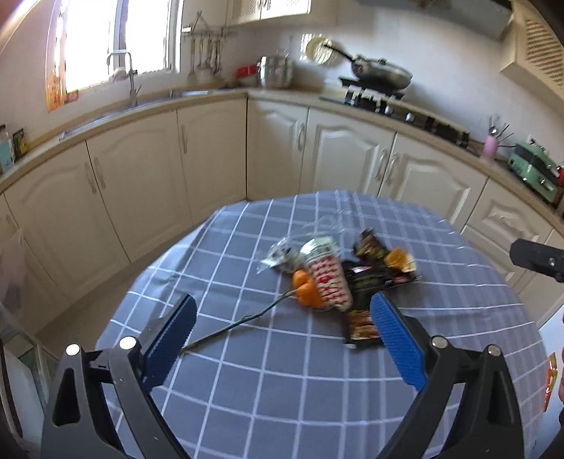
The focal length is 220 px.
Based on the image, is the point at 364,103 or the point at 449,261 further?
the point at 364,103

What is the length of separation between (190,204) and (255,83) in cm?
100.1

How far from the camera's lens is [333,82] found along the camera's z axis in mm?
1248

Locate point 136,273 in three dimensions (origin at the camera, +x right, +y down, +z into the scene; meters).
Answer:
(-0.792, 0.236, 1.014)

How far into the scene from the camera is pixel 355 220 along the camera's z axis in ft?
1.017

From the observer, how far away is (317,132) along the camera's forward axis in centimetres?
94.4

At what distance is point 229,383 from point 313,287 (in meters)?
0.107

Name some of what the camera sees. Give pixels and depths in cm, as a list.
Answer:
- thin stem [237,323]: 18.0 cm
- pan [383,75]: 79.3 cm
- blue checked tablecloth [281,372]: 15.0 cm
- sink [135,103]: 94.2 cm
- red-and-white wrapper [326,278]: 20.1 cm

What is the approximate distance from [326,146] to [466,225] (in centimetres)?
70.1

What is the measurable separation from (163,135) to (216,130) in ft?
0.965

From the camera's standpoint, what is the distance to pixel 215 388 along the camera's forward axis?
0.440 feet

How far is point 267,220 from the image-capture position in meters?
0.297

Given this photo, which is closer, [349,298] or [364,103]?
[349,298]

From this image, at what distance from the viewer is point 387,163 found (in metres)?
0.804

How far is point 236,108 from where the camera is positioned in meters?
1.063

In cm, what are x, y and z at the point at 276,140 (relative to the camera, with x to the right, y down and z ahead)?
(-3.1, -46.6, 111.6)

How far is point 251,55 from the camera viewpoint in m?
1.444

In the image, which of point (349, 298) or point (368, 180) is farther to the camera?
point (368, 180)
